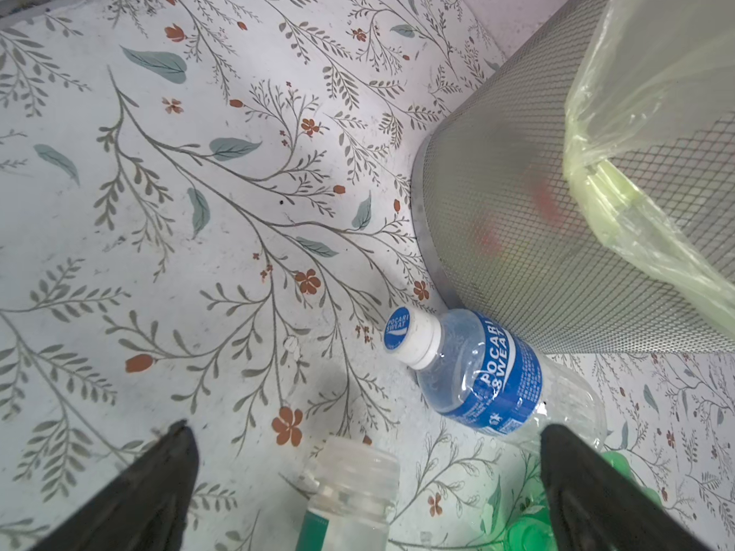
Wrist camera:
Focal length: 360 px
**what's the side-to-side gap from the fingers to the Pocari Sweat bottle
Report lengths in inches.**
right: 2.3 inches

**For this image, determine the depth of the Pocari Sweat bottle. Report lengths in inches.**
around 7.8 inches

